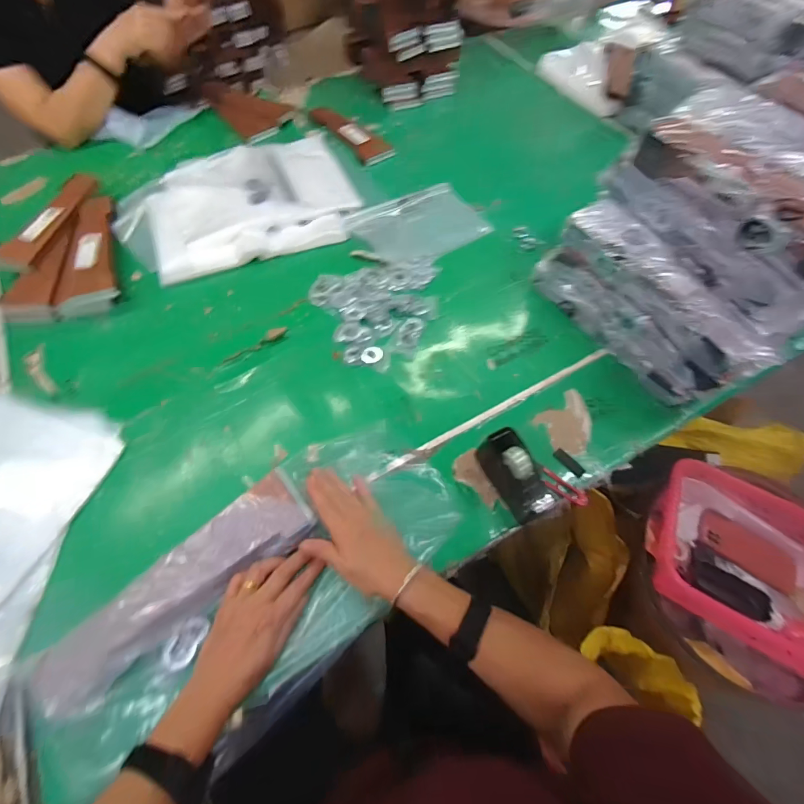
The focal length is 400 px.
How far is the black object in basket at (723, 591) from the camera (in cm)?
64.8
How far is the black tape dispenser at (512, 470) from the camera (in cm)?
52.6
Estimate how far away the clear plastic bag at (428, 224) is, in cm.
76.1
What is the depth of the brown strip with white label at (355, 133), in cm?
90.7
